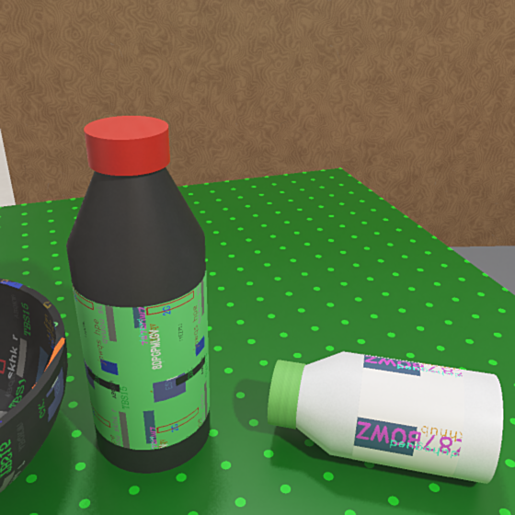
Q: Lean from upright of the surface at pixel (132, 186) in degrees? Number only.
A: 25
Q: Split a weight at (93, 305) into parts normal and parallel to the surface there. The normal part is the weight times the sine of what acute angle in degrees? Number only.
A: 1
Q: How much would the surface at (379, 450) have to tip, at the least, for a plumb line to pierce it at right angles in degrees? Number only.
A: 86
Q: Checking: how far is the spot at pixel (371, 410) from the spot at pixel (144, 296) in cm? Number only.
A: 10.6
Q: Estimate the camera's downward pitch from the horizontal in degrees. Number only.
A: 29
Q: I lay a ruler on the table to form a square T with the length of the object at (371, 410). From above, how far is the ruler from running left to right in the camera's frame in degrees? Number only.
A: 78
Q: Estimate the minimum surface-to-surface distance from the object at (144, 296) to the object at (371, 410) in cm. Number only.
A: 2.9
